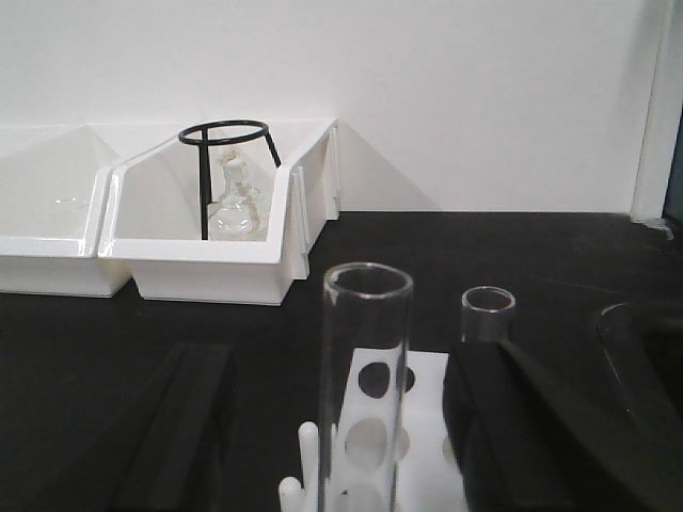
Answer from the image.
- Compute the depth difference, pixel x=124, y=48 minus the white rack at x=424, y=410. Answer in a sentence.
- With the white rack at x=424, y=410 set to zero depth, pixel x=124, y=48 sits at 40.9 cm.
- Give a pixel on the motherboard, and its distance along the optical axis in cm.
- This photo doesn't show any motherboard.
- What's the camera's distance to pixel x=521, y=198? Answer in a sentence.
- The depth of pixel x=521, y=198 is 58.1 cm.
